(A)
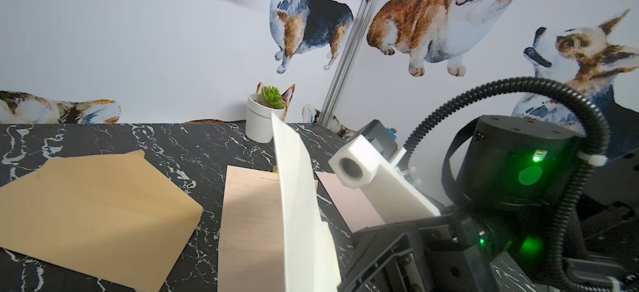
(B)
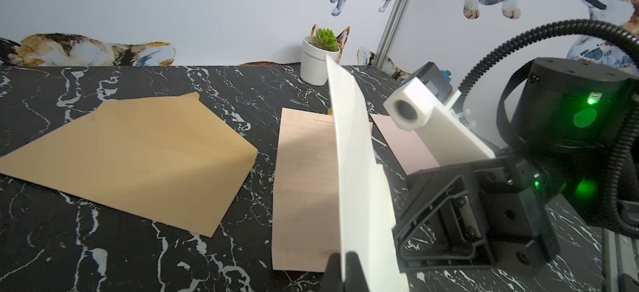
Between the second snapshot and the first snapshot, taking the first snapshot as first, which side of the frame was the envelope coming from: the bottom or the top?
the bottom
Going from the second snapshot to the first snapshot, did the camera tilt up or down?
up
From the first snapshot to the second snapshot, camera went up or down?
down
